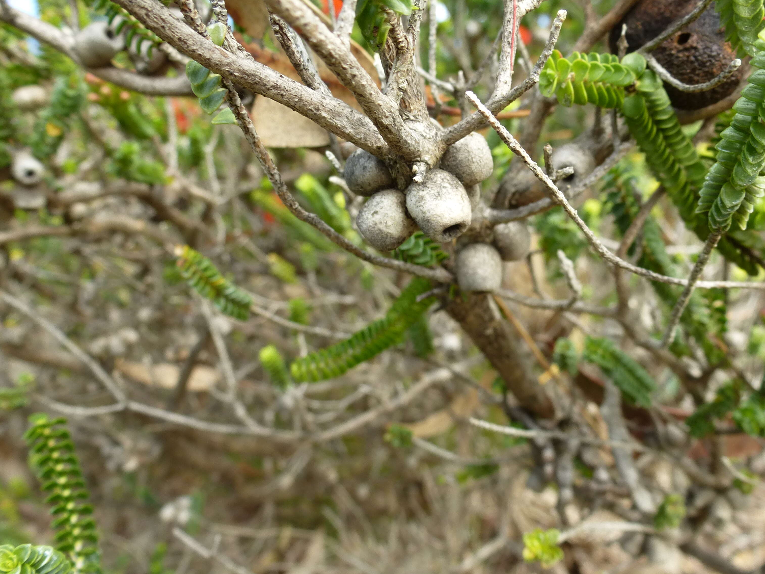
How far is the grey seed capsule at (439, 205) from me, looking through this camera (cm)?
About 9.5 cm.
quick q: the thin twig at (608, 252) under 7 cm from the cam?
No.
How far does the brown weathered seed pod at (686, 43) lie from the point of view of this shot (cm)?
About 11.7 cm.
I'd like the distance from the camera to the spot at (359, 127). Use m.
About 0.098 m.
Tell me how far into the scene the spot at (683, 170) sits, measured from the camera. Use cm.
About 12.1 cm.
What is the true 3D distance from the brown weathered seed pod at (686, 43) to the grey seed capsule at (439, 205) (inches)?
About 2.3 in.
